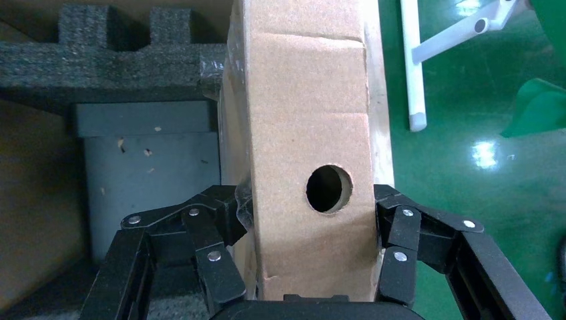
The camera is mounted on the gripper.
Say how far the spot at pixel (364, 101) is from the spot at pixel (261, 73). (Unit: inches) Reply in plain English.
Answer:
Measured in 3D, the distance from the spot at pixel (364, 101) to the spot at pixel (261, 73) is 1.7 inches.
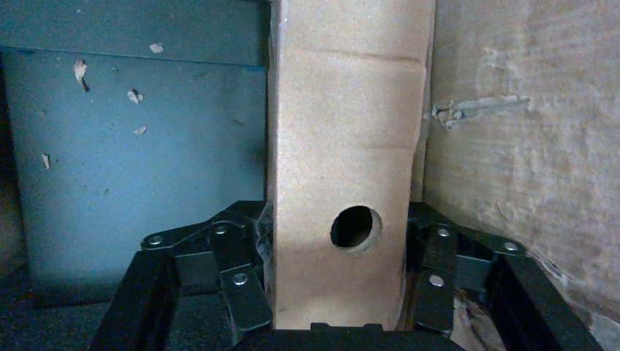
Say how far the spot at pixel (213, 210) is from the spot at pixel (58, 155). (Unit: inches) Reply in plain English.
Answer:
Measured in 3D, the distance from the spot at pixel (213, 210) to the spot at pixel (58, 155) is 4.5 inches.
